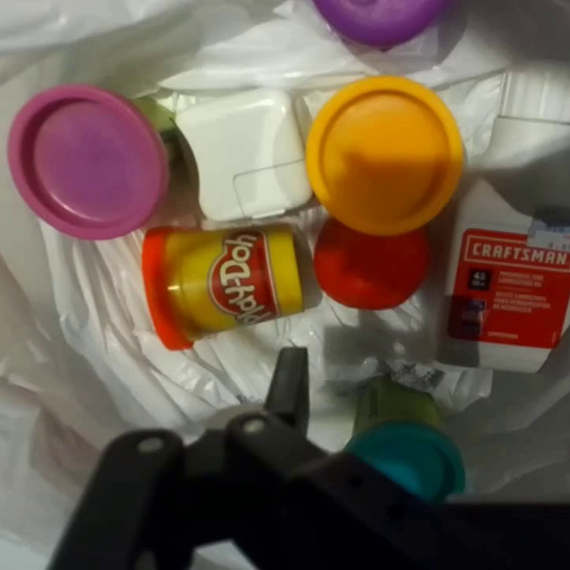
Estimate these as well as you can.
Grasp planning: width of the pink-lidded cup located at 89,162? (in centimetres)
I'd put it at 5.1cm.

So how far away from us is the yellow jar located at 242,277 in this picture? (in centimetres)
21.7cm.

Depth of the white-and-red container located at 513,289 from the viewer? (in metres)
About 0.221m from the camera.

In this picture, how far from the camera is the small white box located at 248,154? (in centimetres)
Approximately 21.2cm.

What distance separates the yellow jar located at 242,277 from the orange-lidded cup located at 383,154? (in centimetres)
Best guess: 7.0cm.

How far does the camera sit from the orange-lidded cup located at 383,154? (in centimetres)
Maybe 19.0cm.

